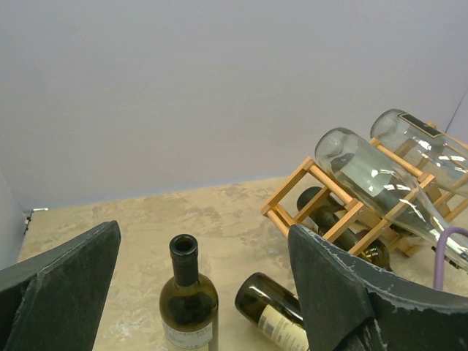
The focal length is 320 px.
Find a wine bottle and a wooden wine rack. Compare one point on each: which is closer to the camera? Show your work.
Wine bottle: pixel (188, 297), depth ≈ 36.3 cm
Wooden wine rack: pixel (360, 213), depth ≈ 45.1 cm
Compare the depths: 36.3 < 45.1
Closer: wine bottle
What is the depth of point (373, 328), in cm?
6.8
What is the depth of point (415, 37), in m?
0.727
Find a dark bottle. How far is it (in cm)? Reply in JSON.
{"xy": [323, 216], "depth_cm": 60.5}
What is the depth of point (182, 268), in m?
0.332
